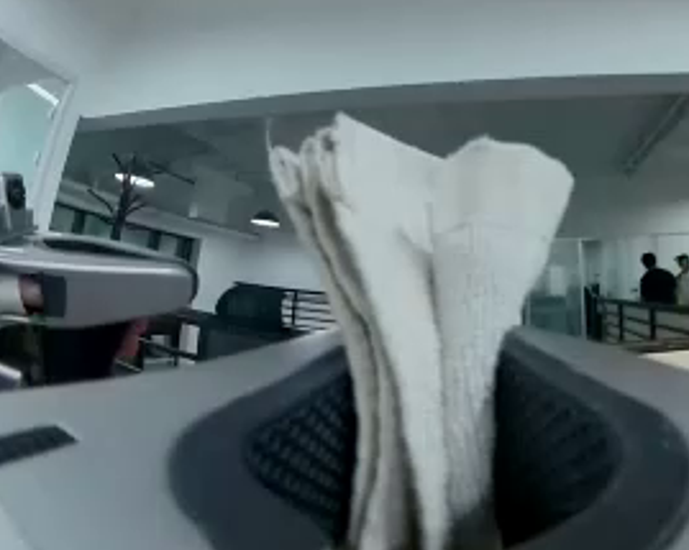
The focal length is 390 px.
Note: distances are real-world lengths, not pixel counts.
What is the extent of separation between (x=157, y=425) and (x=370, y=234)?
60 mm

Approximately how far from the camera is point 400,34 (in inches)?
61.96

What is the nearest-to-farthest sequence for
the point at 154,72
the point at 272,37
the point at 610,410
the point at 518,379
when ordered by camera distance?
the point at 610,410 → the point at 518,379 → the point at 272,37 → the point at 154,72

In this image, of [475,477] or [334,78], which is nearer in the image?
[475,477]

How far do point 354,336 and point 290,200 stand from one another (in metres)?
0.039

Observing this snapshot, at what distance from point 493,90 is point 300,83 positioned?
94.6cm

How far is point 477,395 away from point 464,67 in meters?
1.710

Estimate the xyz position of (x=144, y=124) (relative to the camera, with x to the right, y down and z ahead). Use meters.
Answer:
(-1.335, -0.872, 2.354)

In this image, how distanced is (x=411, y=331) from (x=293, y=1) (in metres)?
2.315

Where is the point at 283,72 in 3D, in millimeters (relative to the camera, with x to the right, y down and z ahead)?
(-355, -988, 1807)

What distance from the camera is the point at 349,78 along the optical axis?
1.660m

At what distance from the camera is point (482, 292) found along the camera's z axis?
97mm

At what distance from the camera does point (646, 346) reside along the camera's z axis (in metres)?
1.152

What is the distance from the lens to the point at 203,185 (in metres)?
5.266

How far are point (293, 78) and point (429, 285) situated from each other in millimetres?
1957

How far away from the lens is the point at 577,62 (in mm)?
1271

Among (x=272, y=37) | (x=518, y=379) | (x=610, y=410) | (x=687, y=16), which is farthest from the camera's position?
(x=272, y=37)

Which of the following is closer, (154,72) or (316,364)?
(316,364)

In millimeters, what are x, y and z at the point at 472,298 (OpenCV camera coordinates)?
(32, 7, 97)

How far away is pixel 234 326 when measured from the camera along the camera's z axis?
172.0cm

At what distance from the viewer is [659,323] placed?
3158 millimetres

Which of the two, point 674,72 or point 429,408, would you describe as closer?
point 429,408

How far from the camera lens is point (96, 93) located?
7.963 ft
